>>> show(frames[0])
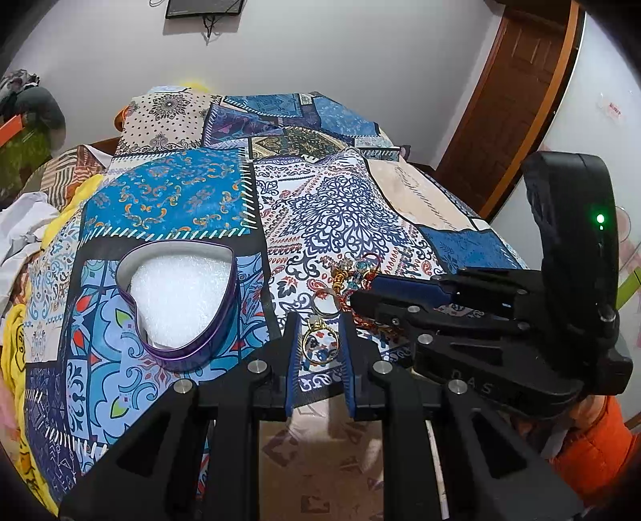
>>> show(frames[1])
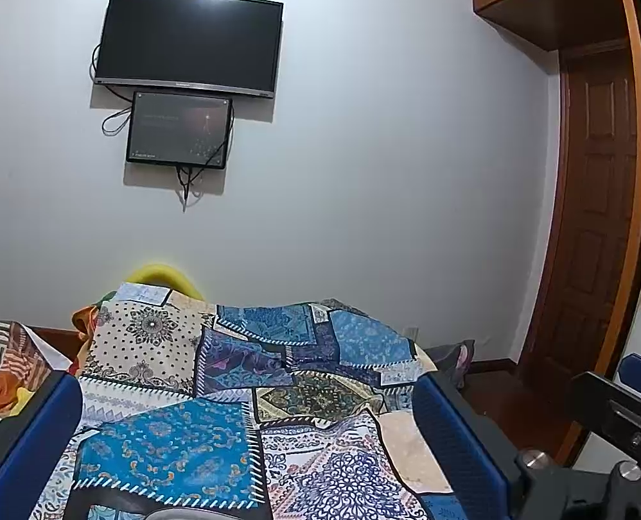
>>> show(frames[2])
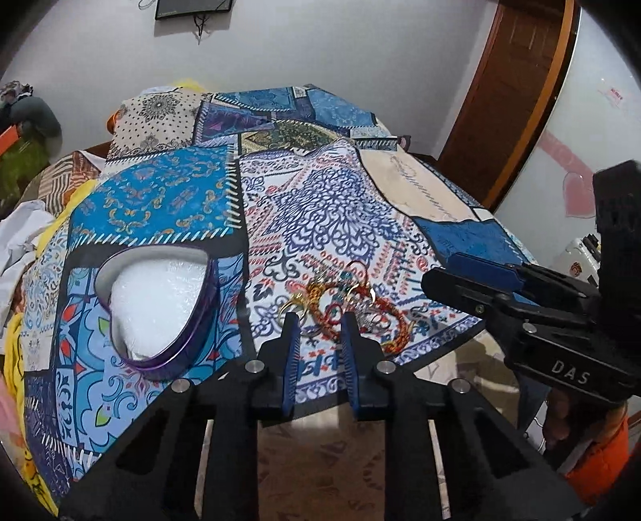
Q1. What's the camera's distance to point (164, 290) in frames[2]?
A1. 15.3 cm

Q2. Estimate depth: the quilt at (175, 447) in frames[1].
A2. 43.3 cm

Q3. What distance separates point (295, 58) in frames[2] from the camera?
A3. 107.3 cm

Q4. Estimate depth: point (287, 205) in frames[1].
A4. 167.3 cm

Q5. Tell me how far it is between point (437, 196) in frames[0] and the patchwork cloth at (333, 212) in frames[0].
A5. 25.7 cm

